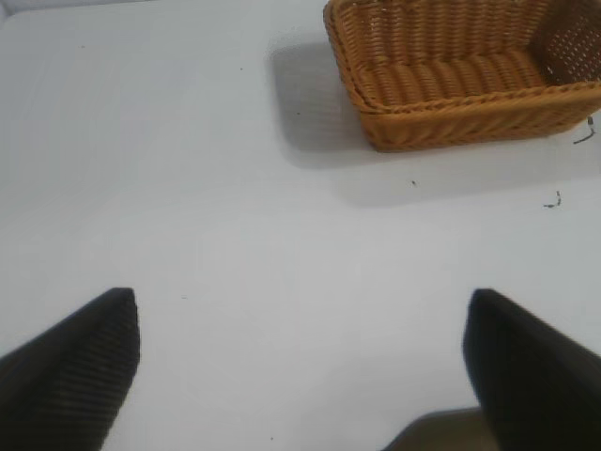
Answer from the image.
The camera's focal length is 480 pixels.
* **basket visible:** yes
